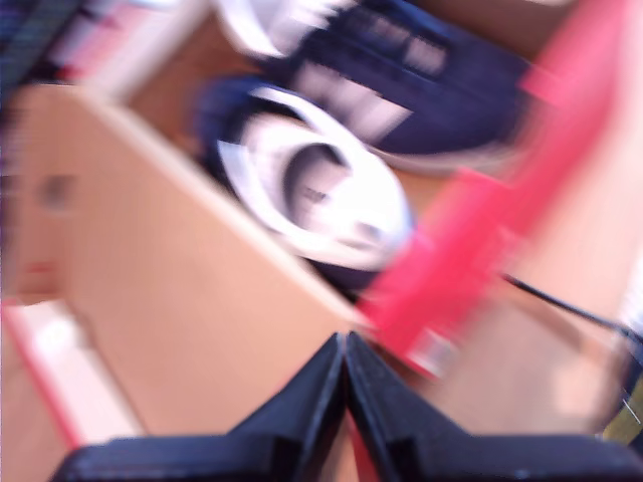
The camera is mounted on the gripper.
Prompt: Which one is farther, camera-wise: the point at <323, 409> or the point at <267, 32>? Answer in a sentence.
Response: For the point at <323, 409> versus the point at <267, 32>, the deeper object is the point at <267, 32>.

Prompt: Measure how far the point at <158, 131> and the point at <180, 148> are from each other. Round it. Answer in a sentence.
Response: In the real scene, the point at <158, 131> and the point at <180, 148> are separated by 0.03 m, point to point.

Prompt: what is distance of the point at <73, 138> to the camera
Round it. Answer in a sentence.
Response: The picture puts the point at <73, 138> at a depth of 0.36 m.

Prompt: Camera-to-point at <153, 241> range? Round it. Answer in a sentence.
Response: In this image, the depth of the point at <153, 241> is roughly 0.29 m.

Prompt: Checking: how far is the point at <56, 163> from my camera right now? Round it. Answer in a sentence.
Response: The distance between the camera and the point at <56, 163> comes out to 0.39 m.

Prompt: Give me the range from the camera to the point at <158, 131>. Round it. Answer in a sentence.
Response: In this image, the depth of the point at <158, 131> is roughly 0.43 m.

